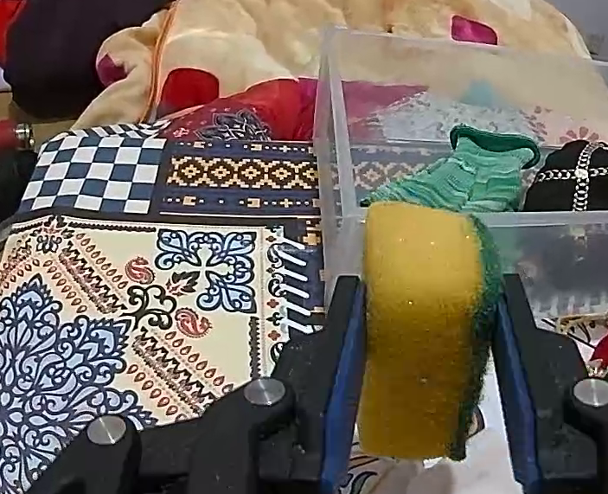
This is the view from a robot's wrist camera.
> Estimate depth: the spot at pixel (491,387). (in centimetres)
It's 21.9 centimetres away.
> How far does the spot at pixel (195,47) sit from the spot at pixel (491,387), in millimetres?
Roughly 590 millimetres.
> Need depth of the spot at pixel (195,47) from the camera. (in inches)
Estimated at 25.9 inches.
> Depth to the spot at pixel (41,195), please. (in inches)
11.3 inches from the camera.
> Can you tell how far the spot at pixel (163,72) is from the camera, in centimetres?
Roughly 63.4 centimetres.
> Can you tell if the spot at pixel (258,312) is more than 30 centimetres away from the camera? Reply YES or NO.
NO
